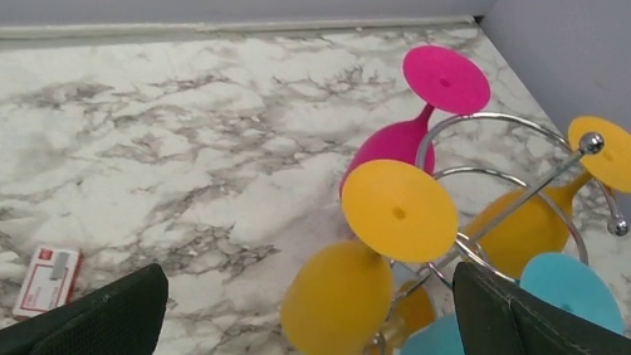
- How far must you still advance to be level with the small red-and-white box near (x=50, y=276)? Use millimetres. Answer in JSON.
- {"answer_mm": 153}
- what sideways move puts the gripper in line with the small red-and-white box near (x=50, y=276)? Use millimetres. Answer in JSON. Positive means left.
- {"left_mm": 239}
